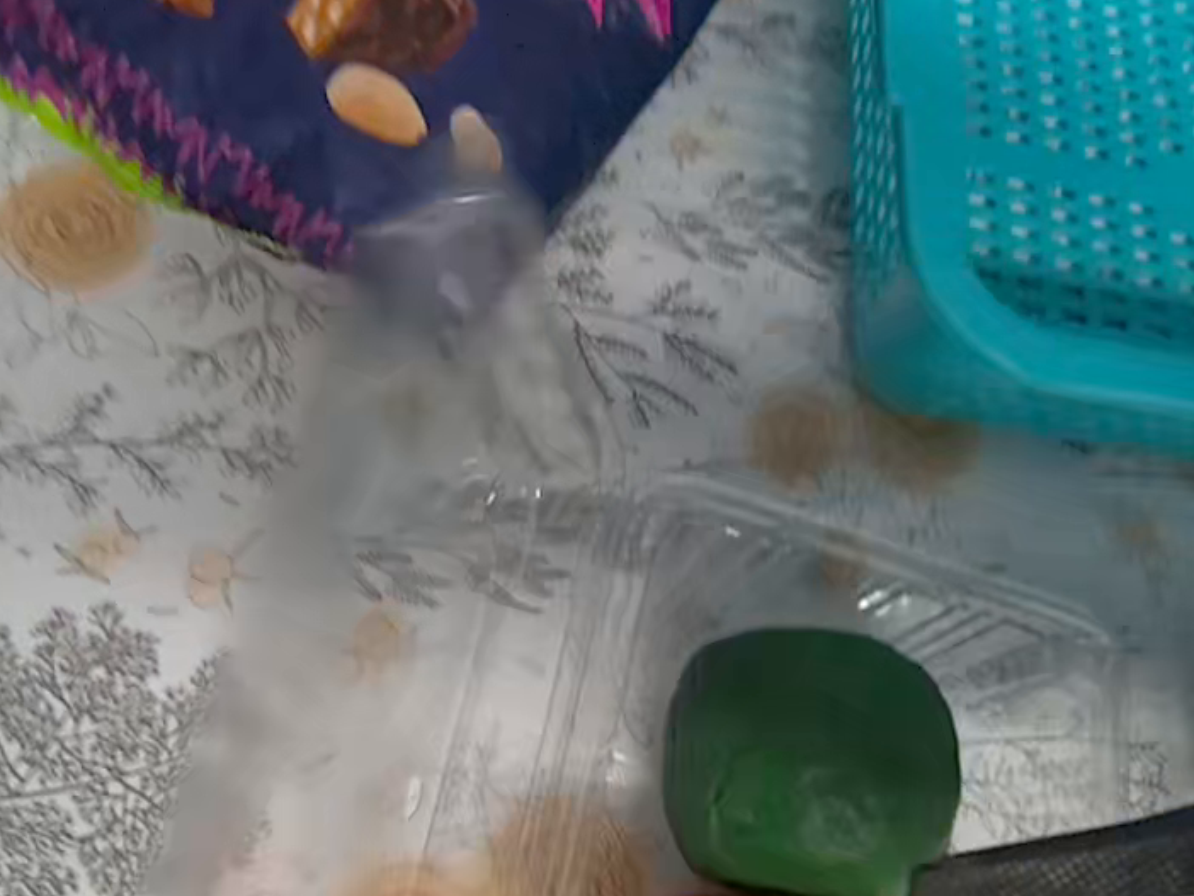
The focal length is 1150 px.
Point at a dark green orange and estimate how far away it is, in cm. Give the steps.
Pixel: (812, 767)
Endpoints: (663, 735), (962, 794)
Size in the image = √((962 − 663)² + (794 − 735)²) = 305 px
Actual size ≈ 6.7 cm
Depth = focal length × actual size / size in the image = 1150 × 6.7 / 305 = 25.3 cm
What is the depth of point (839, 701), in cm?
25.9
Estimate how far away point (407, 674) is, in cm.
30.6
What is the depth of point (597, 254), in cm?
36.1
